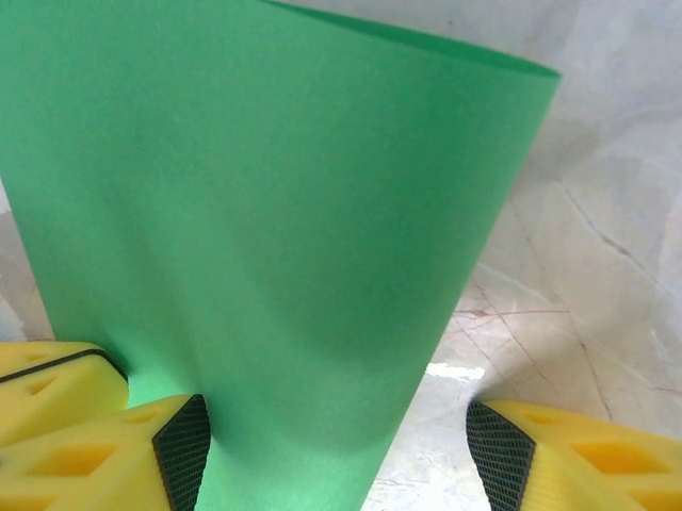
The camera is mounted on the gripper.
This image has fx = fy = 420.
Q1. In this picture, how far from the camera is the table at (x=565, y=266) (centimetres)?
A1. 6.6 centimetres

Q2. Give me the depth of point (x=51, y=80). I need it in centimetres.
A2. 6.7 centimetres

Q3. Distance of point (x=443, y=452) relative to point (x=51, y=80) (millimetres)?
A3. 109 millimetres

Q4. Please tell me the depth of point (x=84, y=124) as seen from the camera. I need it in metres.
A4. 0.070 metres

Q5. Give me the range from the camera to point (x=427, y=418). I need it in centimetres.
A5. 9.4 centimetres

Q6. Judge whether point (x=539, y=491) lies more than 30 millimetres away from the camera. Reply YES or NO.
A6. YES

